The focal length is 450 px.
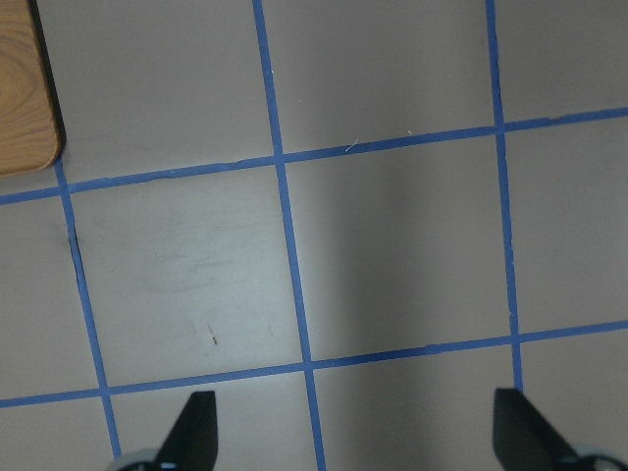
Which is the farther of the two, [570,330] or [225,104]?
[570,330]

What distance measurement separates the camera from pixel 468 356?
1.723 ft

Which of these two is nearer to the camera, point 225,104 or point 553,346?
point 225,104

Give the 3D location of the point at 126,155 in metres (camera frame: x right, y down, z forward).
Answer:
(-0.210, -0.087, 0.496)

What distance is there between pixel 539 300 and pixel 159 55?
19.64 inches

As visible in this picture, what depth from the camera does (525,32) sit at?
0.478 metres

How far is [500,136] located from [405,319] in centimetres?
22.7

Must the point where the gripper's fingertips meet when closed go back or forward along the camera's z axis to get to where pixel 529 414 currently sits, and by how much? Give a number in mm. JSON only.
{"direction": "back", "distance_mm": 35}

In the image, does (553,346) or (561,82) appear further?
(553,346)

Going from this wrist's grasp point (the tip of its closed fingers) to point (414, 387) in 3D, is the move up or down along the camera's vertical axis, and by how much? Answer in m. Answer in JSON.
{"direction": "down", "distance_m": 0.120}

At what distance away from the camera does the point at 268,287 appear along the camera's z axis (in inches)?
20.28

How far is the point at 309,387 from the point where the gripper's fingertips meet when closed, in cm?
39.0

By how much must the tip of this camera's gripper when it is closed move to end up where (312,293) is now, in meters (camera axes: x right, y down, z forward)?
(-0.018, 0.009, 0.356)

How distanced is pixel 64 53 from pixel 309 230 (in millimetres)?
323

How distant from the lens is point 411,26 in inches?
18.80

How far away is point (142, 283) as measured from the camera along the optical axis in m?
0.515

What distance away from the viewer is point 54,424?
21.18 inches

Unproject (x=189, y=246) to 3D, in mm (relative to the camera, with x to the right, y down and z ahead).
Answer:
(-144, 14, 509)

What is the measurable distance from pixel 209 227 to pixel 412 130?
0.812 feet

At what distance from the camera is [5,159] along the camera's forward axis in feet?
1.623

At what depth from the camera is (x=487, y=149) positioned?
494 millimetres

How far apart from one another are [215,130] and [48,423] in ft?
1.315

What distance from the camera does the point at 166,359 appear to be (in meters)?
0.527

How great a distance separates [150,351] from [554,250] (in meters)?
0.475

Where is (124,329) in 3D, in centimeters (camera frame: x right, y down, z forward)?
(-22.4, 10.9, 52.2)
